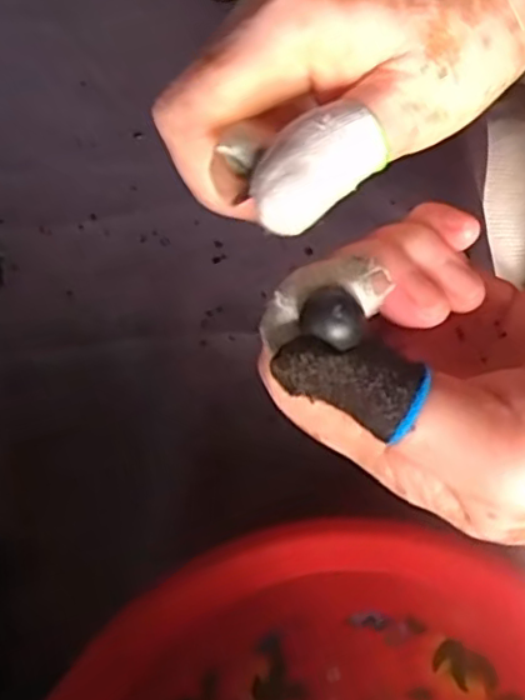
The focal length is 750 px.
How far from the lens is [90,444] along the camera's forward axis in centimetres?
35.1

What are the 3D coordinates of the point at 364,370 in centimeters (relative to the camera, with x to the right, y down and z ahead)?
(2.5, 0.4, 17.7)

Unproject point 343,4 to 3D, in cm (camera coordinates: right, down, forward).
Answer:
(2.0, -8.7, 17.8)

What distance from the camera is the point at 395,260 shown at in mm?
192

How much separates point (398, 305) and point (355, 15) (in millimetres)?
74

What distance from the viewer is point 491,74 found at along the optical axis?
0.20 metres

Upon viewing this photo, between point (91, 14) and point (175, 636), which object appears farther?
point (91, 14)

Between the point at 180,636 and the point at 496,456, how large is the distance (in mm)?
189

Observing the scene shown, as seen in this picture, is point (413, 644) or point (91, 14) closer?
point (413, 644)

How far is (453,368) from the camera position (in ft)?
0.69

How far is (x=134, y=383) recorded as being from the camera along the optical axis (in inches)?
14.04

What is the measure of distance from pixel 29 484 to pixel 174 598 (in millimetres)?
81

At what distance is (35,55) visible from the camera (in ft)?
1.35

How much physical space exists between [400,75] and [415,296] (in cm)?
5.8

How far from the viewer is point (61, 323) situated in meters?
0.37

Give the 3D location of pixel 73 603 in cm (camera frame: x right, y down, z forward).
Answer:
(-7.1, 9.8, 33.7)

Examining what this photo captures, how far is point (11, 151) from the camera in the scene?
40.1cm

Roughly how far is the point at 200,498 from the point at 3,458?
0.282 ft

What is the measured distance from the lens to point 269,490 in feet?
1.10

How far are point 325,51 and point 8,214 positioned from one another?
25.4 cm
